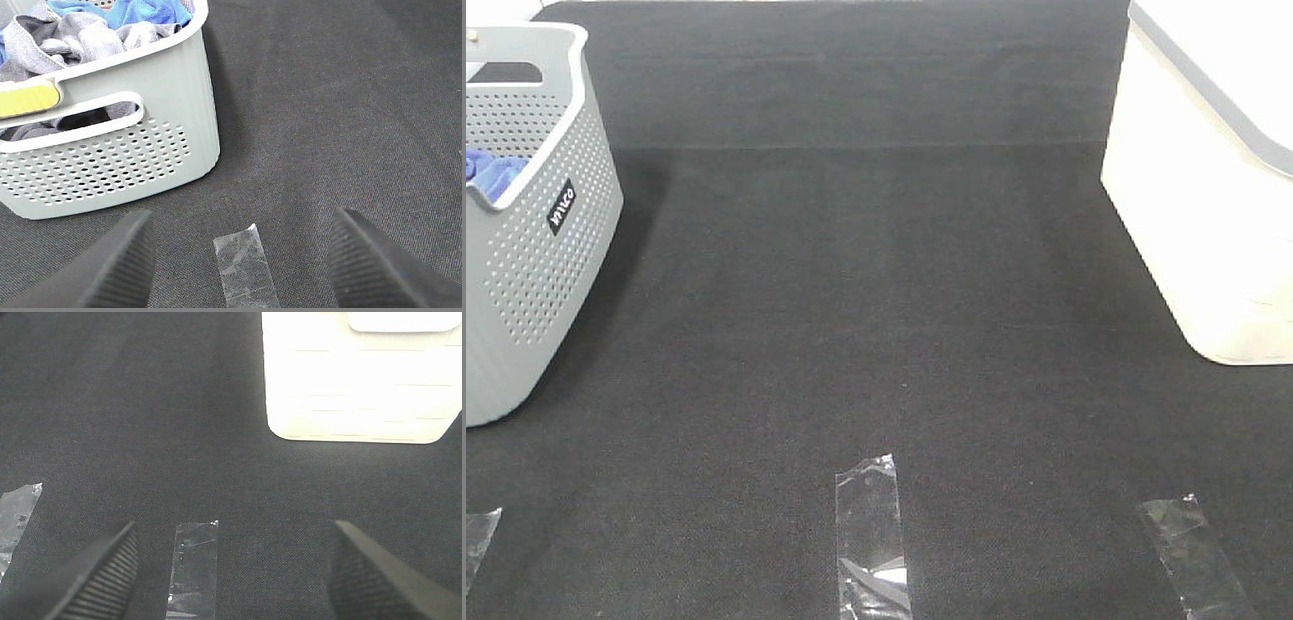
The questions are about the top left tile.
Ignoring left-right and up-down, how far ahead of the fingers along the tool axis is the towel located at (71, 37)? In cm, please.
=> ~34.2 cm.
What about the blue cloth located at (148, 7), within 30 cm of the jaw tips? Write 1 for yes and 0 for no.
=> 0
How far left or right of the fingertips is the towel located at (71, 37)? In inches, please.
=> Left by 7.0 in.
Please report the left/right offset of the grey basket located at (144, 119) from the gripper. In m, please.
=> Left by 0.077 m.
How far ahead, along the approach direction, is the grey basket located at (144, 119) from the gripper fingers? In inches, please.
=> ~8.5 in.
